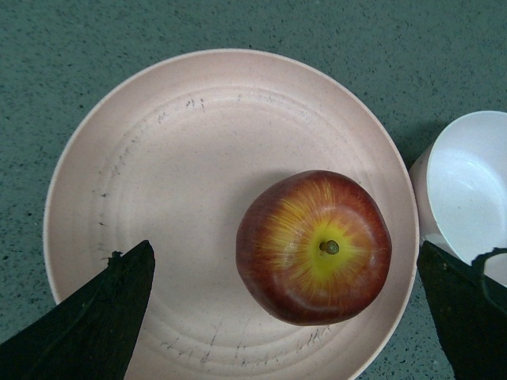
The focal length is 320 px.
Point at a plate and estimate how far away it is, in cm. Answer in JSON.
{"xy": [166, 164], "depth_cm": 21.6}
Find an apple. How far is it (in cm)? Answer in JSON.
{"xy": [314, 245], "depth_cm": 14.5}
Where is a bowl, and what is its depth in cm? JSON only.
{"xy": [458, 177], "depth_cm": 25.4}
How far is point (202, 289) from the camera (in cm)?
20.0
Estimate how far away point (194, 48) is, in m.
0.251
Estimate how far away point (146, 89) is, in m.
0.207
